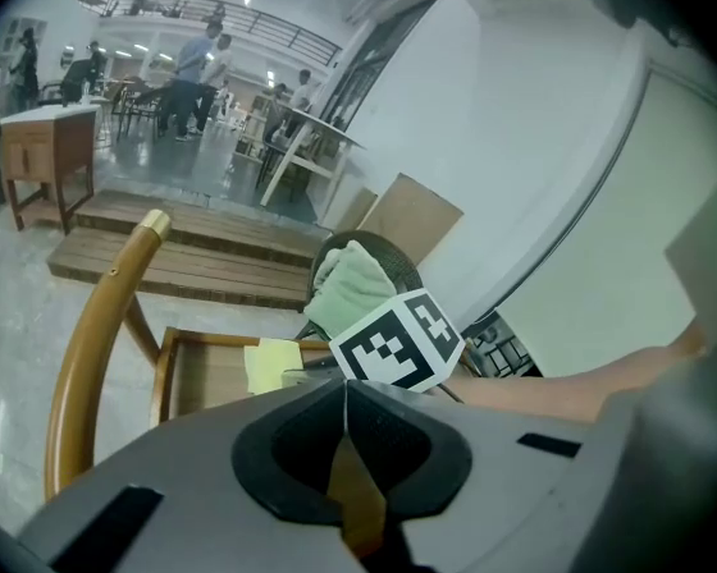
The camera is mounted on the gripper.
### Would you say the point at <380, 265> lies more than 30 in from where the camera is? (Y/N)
Y

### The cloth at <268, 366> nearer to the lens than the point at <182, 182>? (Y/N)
Y

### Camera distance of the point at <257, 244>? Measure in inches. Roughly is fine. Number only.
44

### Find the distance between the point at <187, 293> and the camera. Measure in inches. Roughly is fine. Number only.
30

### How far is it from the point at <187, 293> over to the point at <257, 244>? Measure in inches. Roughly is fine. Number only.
20

